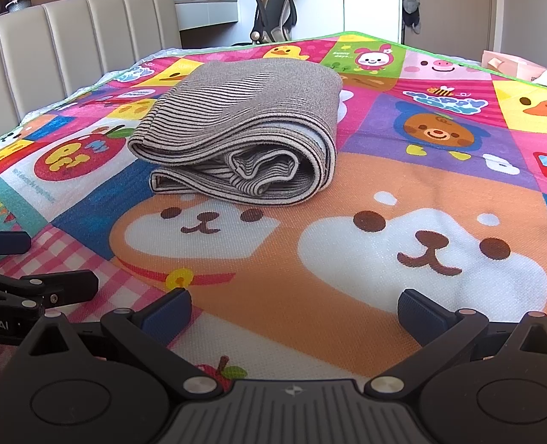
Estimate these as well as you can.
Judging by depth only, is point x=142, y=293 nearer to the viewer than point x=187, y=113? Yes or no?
yes

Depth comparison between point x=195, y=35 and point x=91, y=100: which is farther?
point x=195, y=35

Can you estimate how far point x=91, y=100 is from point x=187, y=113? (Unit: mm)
501 mm

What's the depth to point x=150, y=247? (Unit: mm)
201 mm

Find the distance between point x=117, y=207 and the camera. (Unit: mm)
242 mm

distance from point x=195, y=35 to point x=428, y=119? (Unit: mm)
2026 mm

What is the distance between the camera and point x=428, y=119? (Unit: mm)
333 mm

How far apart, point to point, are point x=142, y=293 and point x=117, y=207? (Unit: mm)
107 mm

